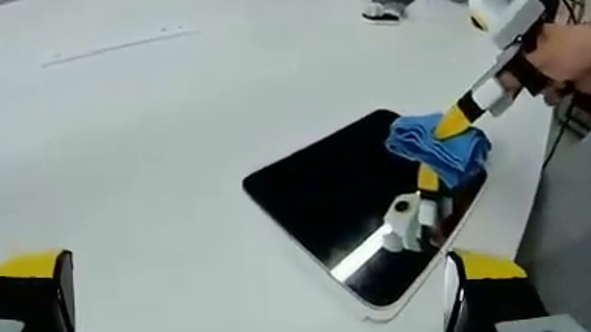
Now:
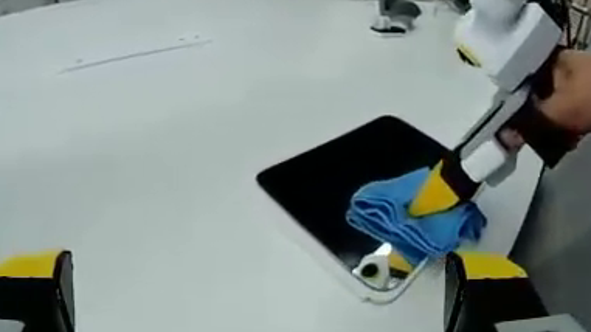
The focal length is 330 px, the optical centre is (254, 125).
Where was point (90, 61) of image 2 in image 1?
[72, 55]
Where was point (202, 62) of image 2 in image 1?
[187, 54]
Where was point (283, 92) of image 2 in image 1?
[272, 85]
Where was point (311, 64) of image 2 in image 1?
[301, 54]
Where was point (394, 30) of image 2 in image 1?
[387, 17]
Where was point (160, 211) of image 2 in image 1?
[142, 221]
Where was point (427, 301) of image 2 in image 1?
[426, 314]
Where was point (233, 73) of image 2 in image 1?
[220, 66]
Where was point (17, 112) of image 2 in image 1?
out of view
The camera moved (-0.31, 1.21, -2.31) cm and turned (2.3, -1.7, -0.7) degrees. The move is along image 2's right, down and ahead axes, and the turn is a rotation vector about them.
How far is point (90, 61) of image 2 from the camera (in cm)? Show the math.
In image 1: (72, 55)
Lens distortion: too large to triangulate
Depth ≈ 55.1 cm
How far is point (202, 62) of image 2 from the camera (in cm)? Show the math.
In image 1: (187, 54)
Lens distortion: small
With the camera's turn undone = (187, 54) rotated by (-2.3, 1.7, 0.7) degrees = (198, 67)
Shift in y = 67 - 62 = 5 px, too small to triangulate
Depth ≈ 56.5 cm
